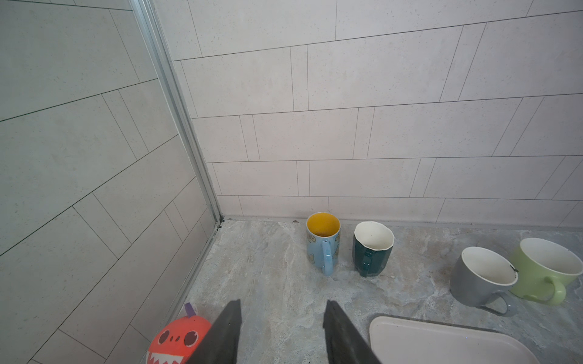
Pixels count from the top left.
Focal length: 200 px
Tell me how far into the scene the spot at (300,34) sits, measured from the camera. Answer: It's about 43.5 centimetres away.
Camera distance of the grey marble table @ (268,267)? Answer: About 55.6 centimetres from the camera.
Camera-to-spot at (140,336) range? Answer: Its depth is about 46.0 centimetres.
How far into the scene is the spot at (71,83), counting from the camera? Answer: It's roughly 33.8 centimetres from the lens.
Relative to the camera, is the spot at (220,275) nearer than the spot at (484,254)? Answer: No.
